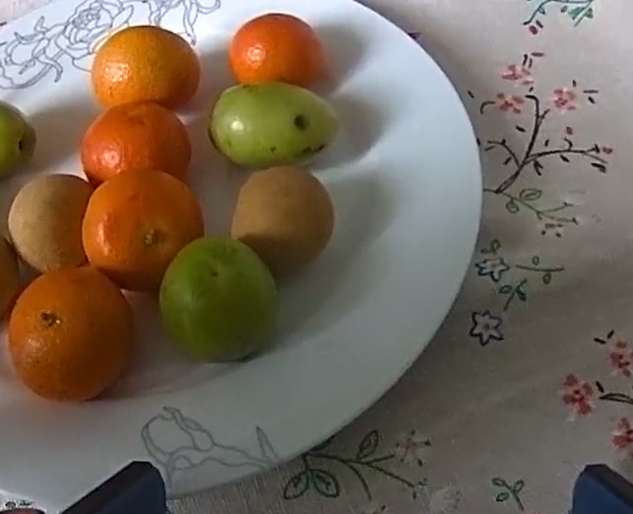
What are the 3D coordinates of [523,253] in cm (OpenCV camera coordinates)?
(5.9, -0.1, 20.4)

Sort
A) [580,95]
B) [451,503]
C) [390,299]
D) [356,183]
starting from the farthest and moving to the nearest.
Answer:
[580,95], [356,183], [390,299], [451,503]

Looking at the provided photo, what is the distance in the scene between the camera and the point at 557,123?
0.239m

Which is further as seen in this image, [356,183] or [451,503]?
[356,183]

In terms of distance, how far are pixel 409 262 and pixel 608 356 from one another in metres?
0.061

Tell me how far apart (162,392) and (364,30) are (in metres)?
0.144

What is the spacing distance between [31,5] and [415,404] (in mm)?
234

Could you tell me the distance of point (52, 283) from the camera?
174 millimetres

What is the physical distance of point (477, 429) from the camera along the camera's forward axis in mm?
180

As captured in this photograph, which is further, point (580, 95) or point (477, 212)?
point (580, 95)

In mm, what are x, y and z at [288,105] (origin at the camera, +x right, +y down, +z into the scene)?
(-8, -43, 208)

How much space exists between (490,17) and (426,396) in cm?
15.9

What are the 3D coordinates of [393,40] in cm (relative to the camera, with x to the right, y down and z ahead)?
(2.6, -7.5, 24.4)

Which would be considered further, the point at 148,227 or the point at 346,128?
the point at 346,128

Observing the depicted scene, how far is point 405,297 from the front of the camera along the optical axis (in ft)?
0.623

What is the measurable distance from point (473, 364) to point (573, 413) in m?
0.030

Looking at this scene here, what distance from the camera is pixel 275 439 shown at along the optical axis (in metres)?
0.168

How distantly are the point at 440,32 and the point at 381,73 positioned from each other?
44 mm

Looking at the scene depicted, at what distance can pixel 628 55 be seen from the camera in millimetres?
248

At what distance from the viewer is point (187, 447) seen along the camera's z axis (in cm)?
17.0

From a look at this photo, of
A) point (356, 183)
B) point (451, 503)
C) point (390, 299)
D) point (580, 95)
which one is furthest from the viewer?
point (580, 95)

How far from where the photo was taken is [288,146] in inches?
8.21

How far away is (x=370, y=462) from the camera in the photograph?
17.7 cm
